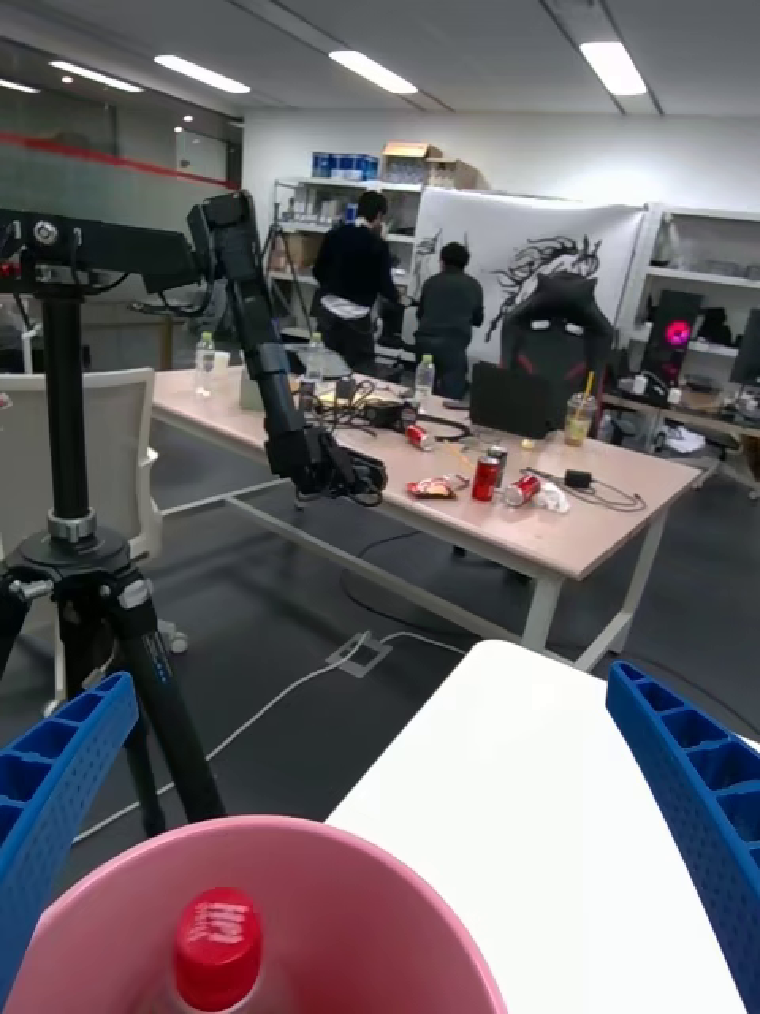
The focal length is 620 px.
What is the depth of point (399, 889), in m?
0.236
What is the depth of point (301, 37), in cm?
505.3
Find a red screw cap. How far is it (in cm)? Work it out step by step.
Pixel: (217, 949)
Endpoints: (173, 950), (262, 950)
Size in the image = 262 - 173 = 89 px
True size ~ 3.1 cm
Distance = focal length * true size / size in the image = 620 * 3.1 / 89 = 21.6 cm
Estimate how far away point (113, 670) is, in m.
0.647
